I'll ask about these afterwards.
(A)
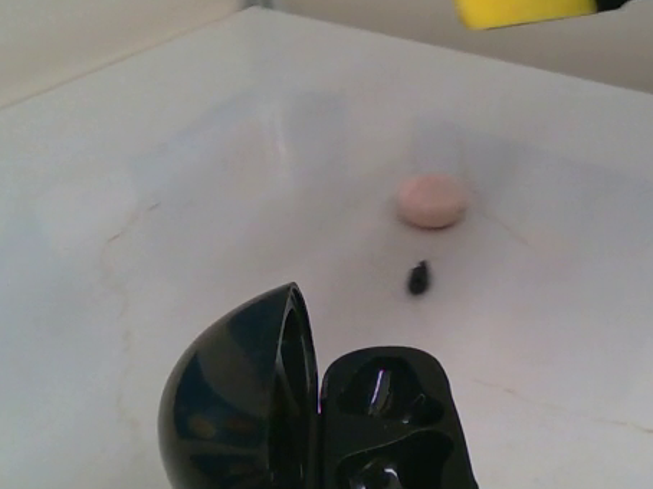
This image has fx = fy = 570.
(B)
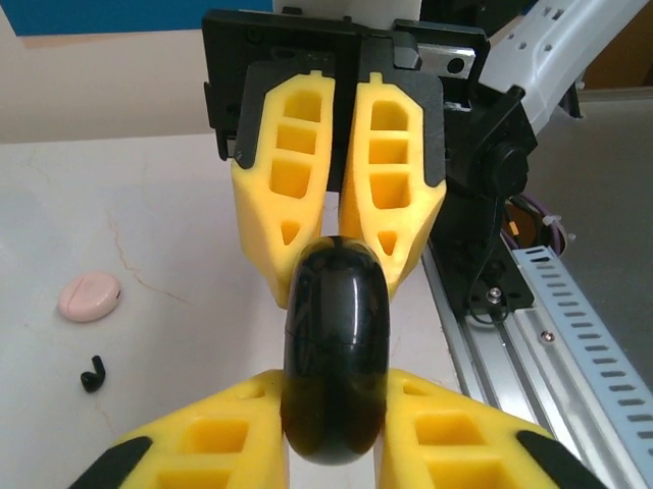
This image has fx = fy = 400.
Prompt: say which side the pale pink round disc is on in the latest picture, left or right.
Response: Left

